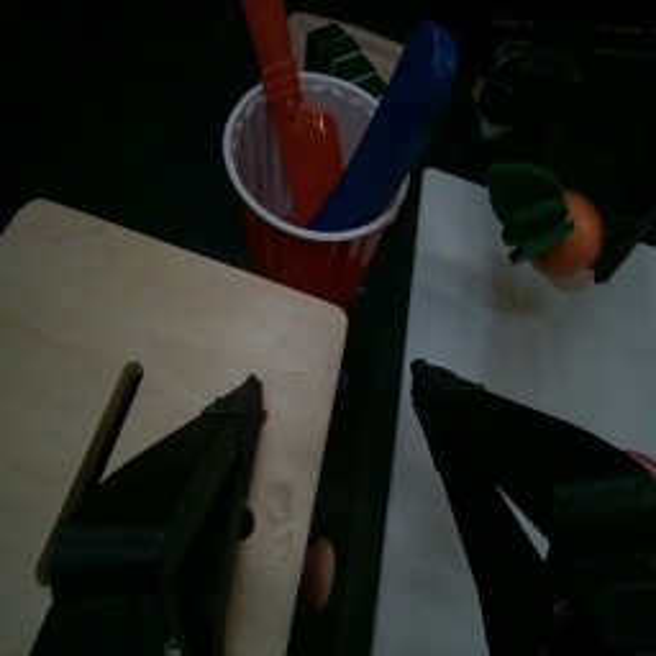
How far is the spot at pixel (32, 593) located from the spot at pixel (75, 339) in inches? The distance of the spot at pixel (32, 593) from the spot at pixel (75, 339) is about 2.6 in.
Guess how far the wooden board at (129, 360) is from the lens. In inches, please. Write "skip" for anything that's not in the picture. The depth of the wooden board at (129, 360) is 6.0 in.
What depth does the camera see the cup at in inches? Write "skip" for anything that's not in the picture. The cup lies at roughly 8.2 in from the camera.
I'm trying to tell which is farther from the camera, the spot at pixel (198, 349) or the spot at pixel (157, 119). In this photo, of the spot at pixel (198, 349) and the spot at pixel (157, 119), the more distant one is the spot at pixel (157, 119).
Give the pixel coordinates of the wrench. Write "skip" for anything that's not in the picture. skip
